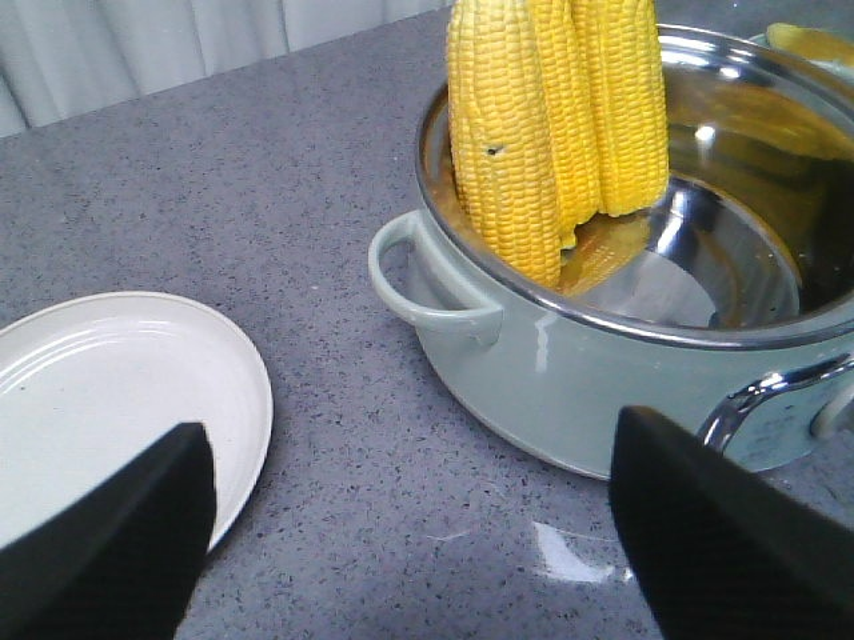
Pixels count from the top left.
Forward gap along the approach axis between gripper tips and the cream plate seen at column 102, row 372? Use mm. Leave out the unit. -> 253
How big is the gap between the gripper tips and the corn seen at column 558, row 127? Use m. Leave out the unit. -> 0.263
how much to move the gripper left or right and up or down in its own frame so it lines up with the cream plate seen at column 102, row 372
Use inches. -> left: 7.0 / down: 4.7
